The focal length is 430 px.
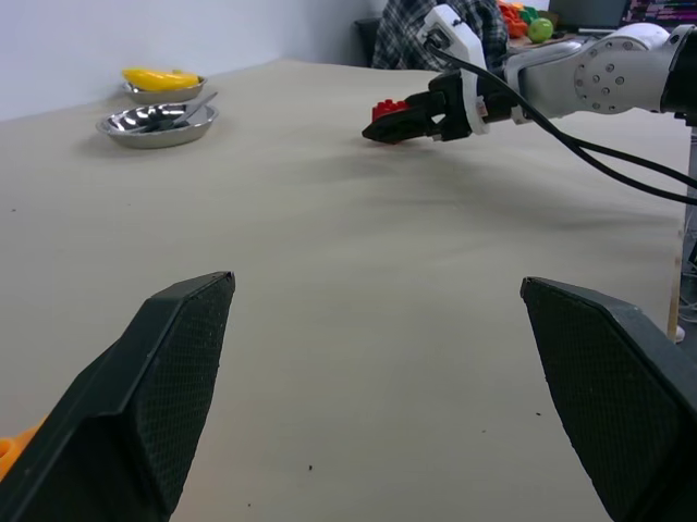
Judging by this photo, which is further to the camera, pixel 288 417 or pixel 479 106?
pixel 479 106

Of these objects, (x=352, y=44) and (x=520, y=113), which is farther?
(x=352, y=44)

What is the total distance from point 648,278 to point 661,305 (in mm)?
27

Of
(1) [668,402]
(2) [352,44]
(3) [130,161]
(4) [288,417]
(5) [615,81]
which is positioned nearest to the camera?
(1) [668,402]

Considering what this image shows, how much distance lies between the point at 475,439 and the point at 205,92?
2.351 ft

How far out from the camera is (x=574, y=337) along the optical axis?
7.9 cm

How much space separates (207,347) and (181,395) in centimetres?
1.4

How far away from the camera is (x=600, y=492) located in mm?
71

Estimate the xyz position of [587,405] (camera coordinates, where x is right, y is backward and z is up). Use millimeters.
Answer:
(42, -75, -25)

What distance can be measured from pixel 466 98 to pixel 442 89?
3.0 cm

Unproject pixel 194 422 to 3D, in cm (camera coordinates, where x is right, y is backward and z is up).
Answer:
(-2.7, -7.6, -2.9)

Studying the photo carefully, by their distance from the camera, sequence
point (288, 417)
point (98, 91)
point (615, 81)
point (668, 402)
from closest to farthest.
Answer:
point (668, 402)
point (288, 417)
point (615, 81)
point (98, 91)

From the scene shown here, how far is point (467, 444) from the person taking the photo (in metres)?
0.165

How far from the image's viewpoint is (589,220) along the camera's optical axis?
32.4 cm

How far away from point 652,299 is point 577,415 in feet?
0.702

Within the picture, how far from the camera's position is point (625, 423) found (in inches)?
2.59

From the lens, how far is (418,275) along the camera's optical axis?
0.268 metres

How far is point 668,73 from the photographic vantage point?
304 mm

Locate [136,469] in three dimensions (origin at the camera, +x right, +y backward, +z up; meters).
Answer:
(-0.030, -0.061, -0.030)

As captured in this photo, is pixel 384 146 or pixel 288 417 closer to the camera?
pixel 288 417

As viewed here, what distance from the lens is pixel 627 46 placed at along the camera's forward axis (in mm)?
315

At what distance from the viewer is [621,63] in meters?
0.320

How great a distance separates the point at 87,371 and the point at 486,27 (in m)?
1.322
